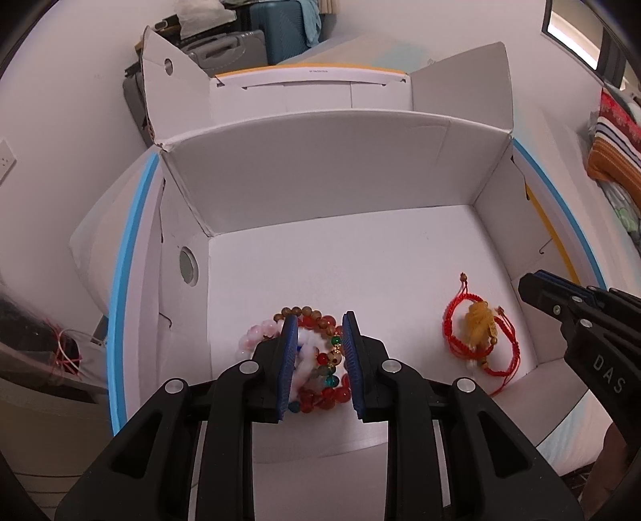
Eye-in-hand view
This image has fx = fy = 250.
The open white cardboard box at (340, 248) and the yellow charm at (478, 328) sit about one hundred fifty-two millimetres from each other.
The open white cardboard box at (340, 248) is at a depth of two hundred thirty-five millimetres.
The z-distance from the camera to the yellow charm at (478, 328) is one hundred eighty-three millimetres.
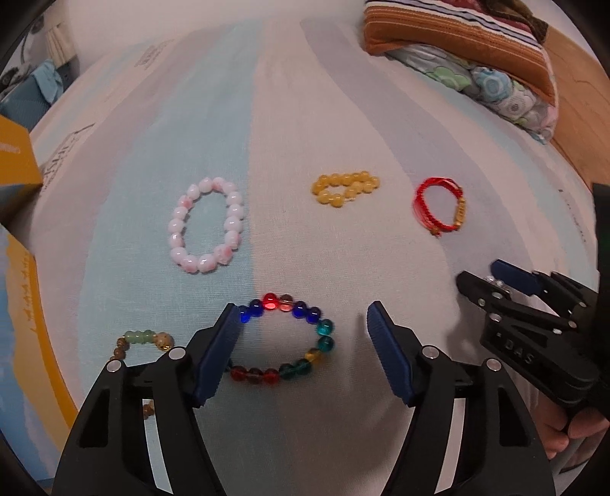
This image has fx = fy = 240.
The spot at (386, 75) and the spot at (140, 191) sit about five hundred thirty-four millimetres from each other.
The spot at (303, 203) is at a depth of one hundred seventy-five millimetres.
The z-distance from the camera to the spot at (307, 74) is three hundred forty-four millimetres.
